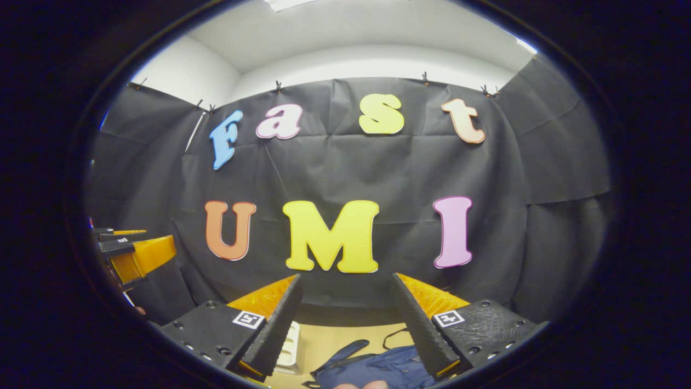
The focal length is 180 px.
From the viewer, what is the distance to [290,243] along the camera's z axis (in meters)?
0.638

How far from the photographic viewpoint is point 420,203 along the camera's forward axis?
23.70 inches

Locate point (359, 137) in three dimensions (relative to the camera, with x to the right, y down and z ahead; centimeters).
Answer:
(5.2, -23.7, 62.9)

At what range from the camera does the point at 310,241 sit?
62.7cm

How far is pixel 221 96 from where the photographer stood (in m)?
0.868

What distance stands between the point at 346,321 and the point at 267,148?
874 mm

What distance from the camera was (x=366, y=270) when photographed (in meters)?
0.585

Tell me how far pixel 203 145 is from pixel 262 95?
435mm

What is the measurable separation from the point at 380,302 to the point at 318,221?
41.8 centimetres

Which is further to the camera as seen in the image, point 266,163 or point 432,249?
point 266,163

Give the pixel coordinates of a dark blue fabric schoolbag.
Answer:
(379, 367)

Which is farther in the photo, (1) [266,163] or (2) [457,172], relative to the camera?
(1) [266,163]

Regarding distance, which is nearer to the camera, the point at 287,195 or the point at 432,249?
the point at 432,249

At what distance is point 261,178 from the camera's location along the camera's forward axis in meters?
0.691

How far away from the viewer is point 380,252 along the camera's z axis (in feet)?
1.941

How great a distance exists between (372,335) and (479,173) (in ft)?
2.865

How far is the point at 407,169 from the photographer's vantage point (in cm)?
61.3

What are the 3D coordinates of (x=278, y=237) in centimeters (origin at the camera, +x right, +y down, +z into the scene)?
(-26.3, 18.4, 65.1)
